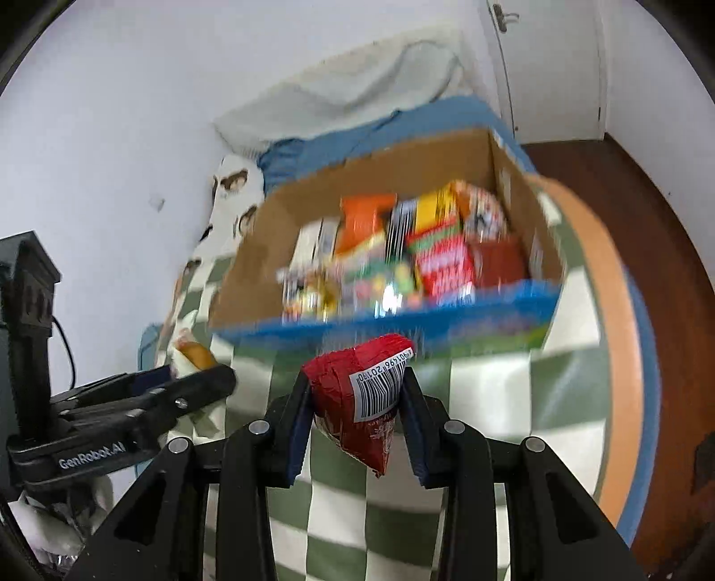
Question: Which is nearer to us in this shot, the surface at (177,229) or the surface at (451,197)?
Answer: surface at (451,197)

Question: the surface at (192,126) vs the surface at (520,350), which is further away
Answer: surface at (192,126)

Question: Is the surface at (565,321) out past 3.8 inches from the camera?
Answer: yes

Question: How far back from the lens is the surface at (204,271)? Measure in inches. Round it. Leave out the unit.
Answer: 22

Question: Depth of the surface at (492,332) from the viewer? Measure in inches. Round it. Leave out the unit.
Answer: 8

Question: The surface at (204,271) is how far from the surface at (520,350)? Measure in inches. Round it. Leave out the unit.
Answer: 24

Question: Could you work out the distance between the surface at (451,197) and the surface at (192,126)? Measure in inches. Round it. Leave out the unit.
Answer: 67

